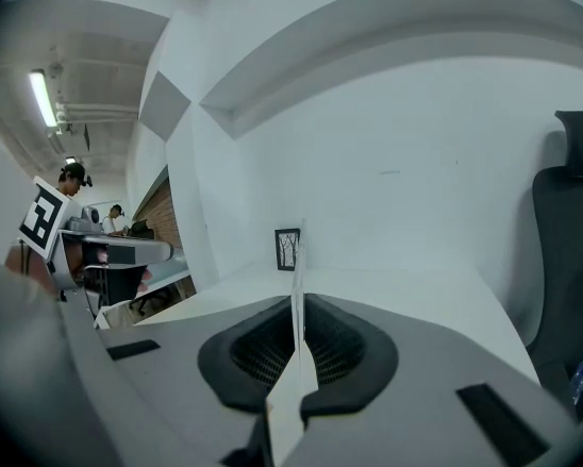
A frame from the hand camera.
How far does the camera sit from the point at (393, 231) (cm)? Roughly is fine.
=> 39
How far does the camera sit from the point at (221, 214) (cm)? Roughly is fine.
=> 61
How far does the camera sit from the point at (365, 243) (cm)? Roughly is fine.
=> 44
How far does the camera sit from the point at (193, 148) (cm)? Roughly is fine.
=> 51
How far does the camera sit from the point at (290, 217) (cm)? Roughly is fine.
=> 57
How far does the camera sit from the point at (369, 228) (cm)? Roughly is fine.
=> 42
